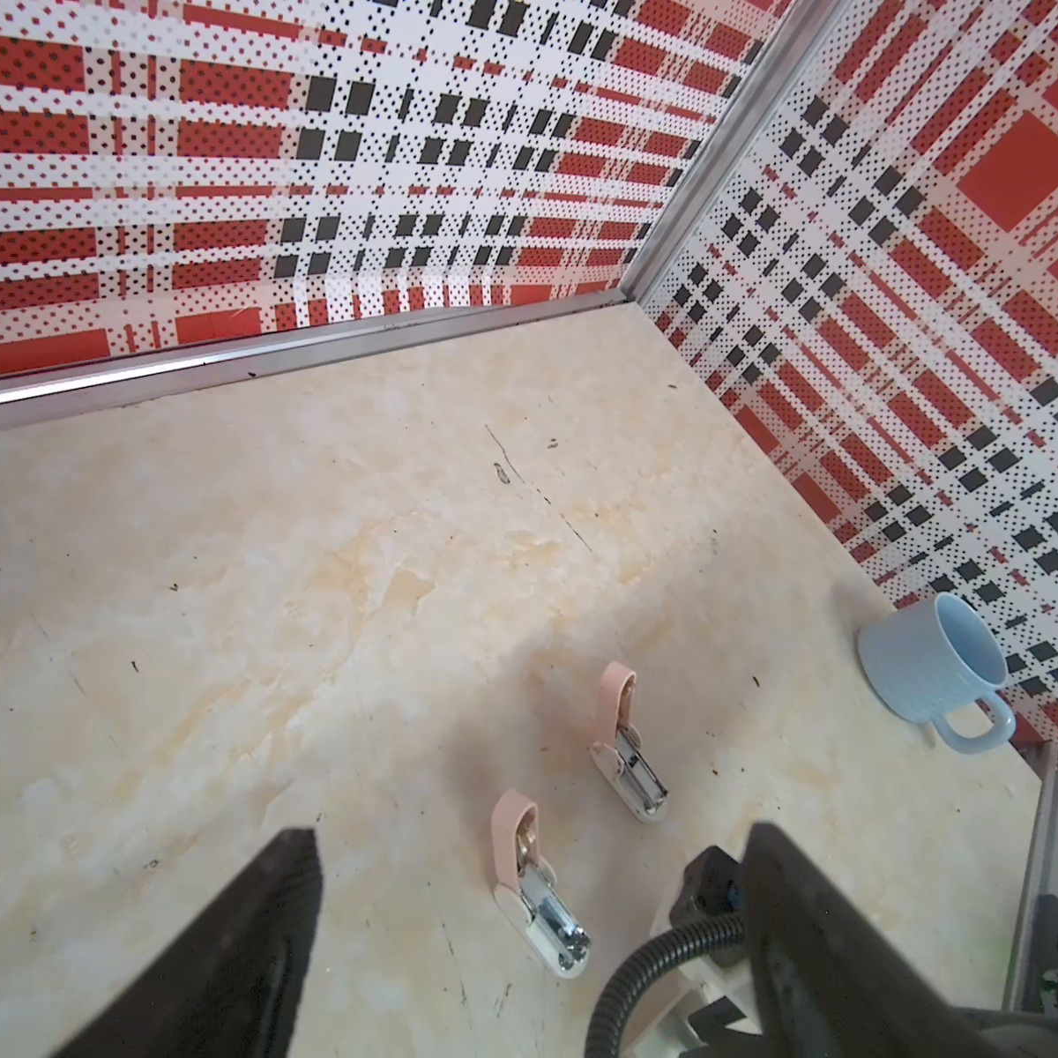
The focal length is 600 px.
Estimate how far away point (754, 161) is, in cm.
71.9
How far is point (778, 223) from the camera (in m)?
0.720
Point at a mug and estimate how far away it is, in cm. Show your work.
Pixel: (930, 651)
Opposite edges: (889, 707), (1002, 651)
Span in pixels = √((1002 − 889)² + (707 − 651)²) = 126 px
Real span ≈ 11.6 cm
Distance = focal length × real span ÷ span in pixels = 600 × 11.6 ÷ 126 = 55.2 cm
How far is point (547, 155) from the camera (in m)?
0.577
